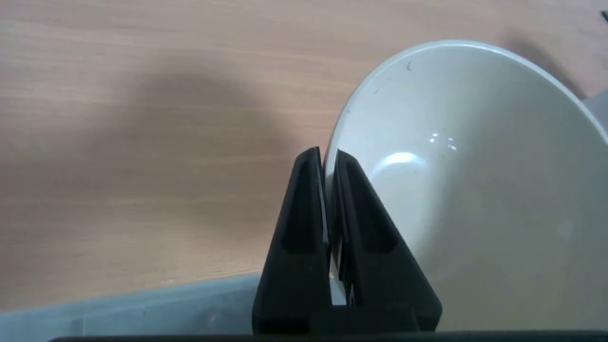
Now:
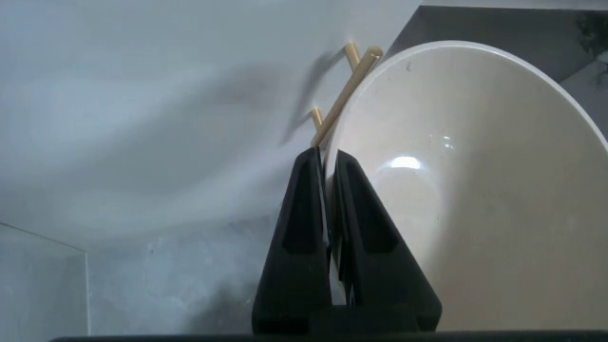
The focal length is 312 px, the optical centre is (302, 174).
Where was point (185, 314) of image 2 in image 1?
out of view
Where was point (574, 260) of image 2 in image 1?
out of view
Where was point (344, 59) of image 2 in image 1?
hidden
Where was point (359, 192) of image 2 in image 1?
on the gripper
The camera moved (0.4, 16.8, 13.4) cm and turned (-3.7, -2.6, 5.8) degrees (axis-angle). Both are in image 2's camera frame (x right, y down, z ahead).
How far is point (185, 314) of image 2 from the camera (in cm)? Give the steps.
Same point in image 1: out of view, so can't triangulate
Depth by eye ≈ 71.8 cm
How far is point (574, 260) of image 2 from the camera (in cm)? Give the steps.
Same point in image 1: out of view, so can't triangulate
Depth by eye ≈ 14.8 cm
